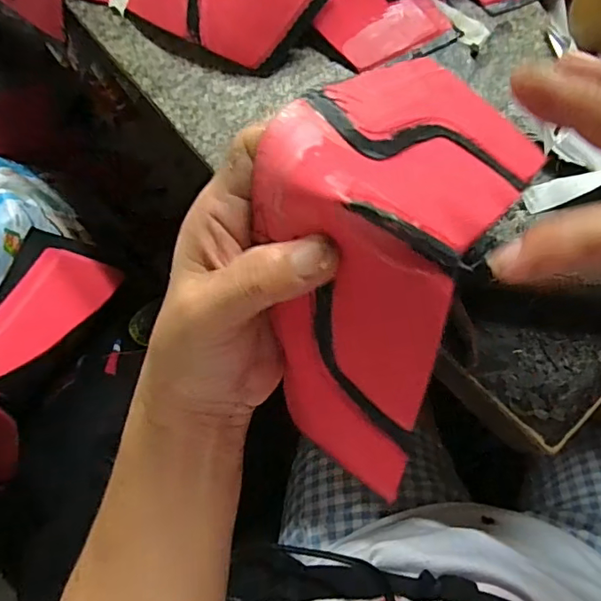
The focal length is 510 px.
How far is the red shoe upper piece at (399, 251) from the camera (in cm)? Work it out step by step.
Opposite edges: (456, 76), (300, 432)
Real size ≈ 14.6 cm
Size in pixels = √((456 - 300)² + (432 - 76)²) = 389 px
Depth = focal length · real size / size in pixels = 510 · 14.6 / 389 = 19.1 cm
